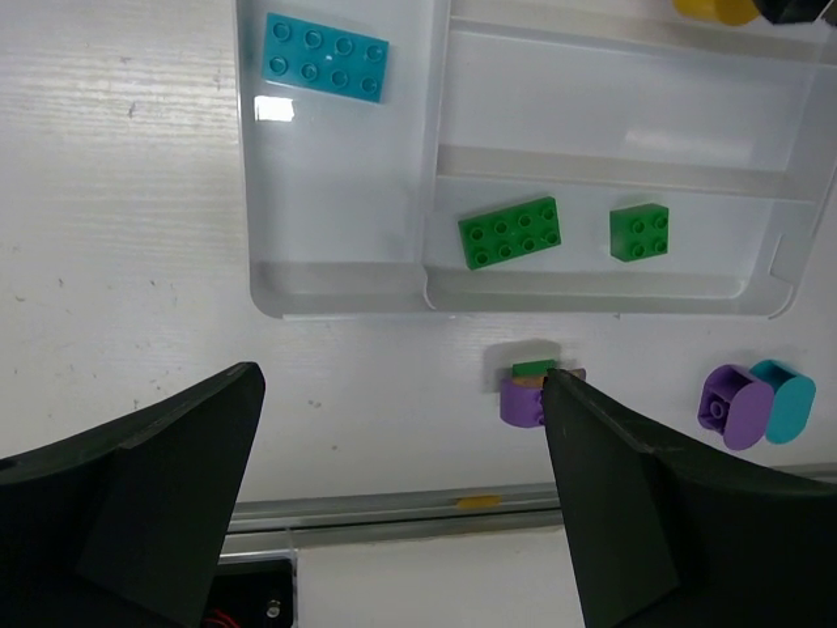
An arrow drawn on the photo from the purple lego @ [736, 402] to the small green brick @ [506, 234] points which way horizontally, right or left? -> left
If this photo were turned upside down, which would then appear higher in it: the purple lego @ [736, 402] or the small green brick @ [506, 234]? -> the purple lego
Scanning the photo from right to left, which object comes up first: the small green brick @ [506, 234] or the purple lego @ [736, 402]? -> the purple lego
